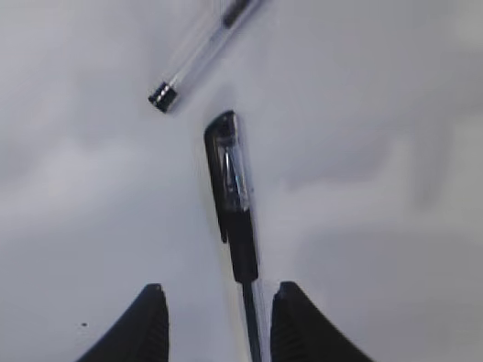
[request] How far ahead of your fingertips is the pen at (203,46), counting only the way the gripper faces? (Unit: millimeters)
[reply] That'd be 73 millimeters.
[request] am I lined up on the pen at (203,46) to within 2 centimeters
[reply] No.
